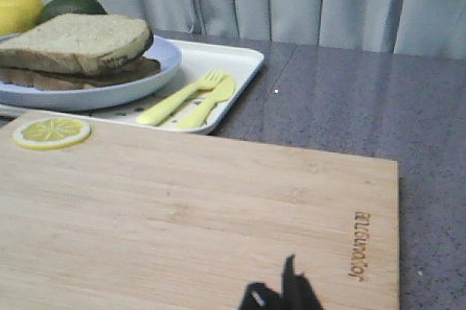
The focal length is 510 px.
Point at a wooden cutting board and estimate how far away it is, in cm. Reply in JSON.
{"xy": [99, 259], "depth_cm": 29.5}
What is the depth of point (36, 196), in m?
0.348
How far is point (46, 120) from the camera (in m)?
0.444
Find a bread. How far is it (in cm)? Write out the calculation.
Position in the image: (74, 44)
Edges: (1, 42), (149, 46)
Apparent size = √((149 − 1)² + (46 − 42)²) = 148 px
True size ≈ 15.0 cm
Distance from the camera = focal length × true size ÷ apparent size = 510 × 15.0 ÷ 148 = 51.7 cm
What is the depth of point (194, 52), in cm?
68.0
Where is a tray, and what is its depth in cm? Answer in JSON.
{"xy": [241, 63], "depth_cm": 65.7}
